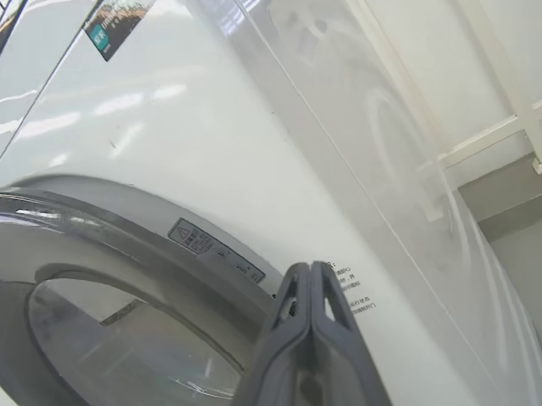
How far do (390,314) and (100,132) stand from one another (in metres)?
0.211

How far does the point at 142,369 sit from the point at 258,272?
319 millimetres

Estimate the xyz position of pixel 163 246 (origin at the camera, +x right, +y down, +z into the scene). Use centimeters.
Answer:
(-5.8, 2.3, 20.2)

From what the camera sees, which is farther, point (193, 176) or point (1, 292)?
point (1, 292)

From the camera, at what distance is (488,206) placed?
84.9cm

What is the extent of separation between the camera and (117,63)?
210 millimetres

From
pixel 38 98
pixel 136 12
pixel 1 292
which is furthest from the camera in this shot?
pixel 1 292

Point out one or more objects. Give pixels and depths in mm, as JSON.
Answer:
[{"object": "white railing", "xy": [532, 117], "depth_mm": 777}]

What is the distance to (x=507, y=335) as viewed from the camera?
392mm

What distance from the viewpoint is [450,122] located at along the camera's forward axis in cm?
87.1

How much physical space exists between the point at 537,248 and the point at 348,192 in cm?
75.9

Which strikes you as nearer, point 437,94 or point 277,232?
point 277,232

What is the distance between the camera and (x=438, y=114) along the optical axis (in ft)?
2.872

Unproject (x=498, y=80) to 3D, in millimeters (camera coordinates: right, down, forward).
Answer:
(511, -278, 796)

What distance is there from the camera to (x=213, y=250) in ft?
0.752

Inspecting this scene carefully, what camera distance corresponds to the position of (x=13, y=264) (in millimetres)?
274

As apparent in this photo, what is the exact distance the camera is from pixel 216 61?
0.191 metres

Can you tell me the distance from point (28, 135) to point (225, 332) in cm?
19.3
